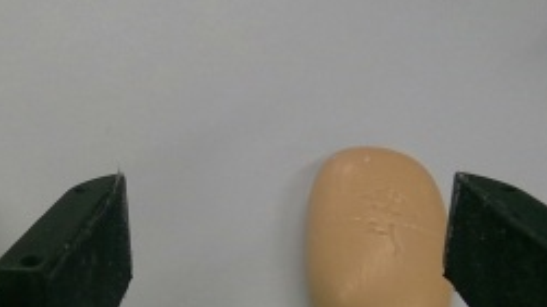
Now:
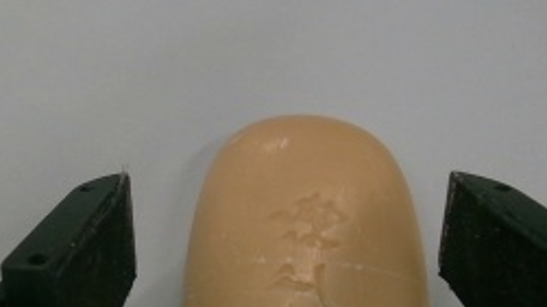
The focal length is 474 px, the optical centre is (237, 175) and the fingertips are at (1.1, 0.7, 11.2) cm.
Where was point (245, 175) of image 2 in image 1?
[339, 179]
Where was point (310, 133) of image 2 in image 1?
[380, 157]
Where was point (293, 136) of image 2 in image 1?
[371, 156]
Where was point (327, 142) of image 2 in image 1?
[390, 163]
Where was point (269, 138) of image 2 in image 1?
[352, 159]
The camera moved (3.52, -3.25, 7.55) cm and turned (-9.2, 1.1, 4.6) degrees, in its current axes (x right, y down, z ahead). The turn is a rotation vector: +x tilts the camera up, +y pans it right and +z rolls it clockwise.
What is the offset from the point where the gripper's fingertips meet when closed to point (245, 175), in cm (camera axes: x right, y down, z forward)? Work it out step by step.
Match in image 1: (339, 179)
Lens distortion: small
Corrected for the turn = (339, 179) rotated by (9.2, -1.1, -4.6) degrees = (328, 95)
Disparity in x = 328 − 245 = 83 px
Pixels from centre = 328 − 237 = 91 px
Depth = (focal length × move right − pixels from centre × move ahead) / disparity = (474 × 3.52 − 91 × 7.55) / 83 = (1668.48 − 687.05) / 83 = 981.43 / 83 = 11.8 cm
Right of the camera = (x − centre x) × depth / focal length = (245 − 237) × 11.8 / 474 = 0.2 cm
Down from the camera = (y − centre y) × depth / focal length = (175 − 175) × 11.8 / 474 = 0.0 cm
From the fingertips = (right, down, depth) − fingertips = (0.2, 0.0, 11.8) − (1.1, 0.7, 11.2) = (-0.9, -0.7, 0.6) cm
Would the fingertips close on that exact spot? maybe
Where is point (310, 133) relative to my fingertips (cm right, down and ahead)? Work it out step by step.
Match in image 1: (380, 157)
Lens distortion: small
Corrected for the turn = (380, 157) rotated by (9.2, -1.1, -4.6) degrees = (368, 69)
Disparity in y = 69 − 133 = -64 px
Pixels from centre = 69 − 175 = -106 px
Depth = (focal length × move down − pixels from centre × move ahead) / disparity = (474 × (-3.25) − (-106) × 7.55) / (-64) = (-1540.5 − (-800.3)) / (-64) = -740.2 / (-64) = 11.6 cm
Right of the camera = (x − centre x) × depth / focal length = (310 − 237) × 11.6 / 474 = 1.8 cm
Down from the camera = (y − centre y) × depth / focal length = (133 − 175) × 11.6 / 474 = -1.0 cm
From the fingertips = (right, down, depth) − fingertips = (1.8, -1.0, 11.6) − (1.1, 0.7, 11.2) = (0.7, -1.7, 0.4) cm
Would the fingertips close on that exact spot? maybe
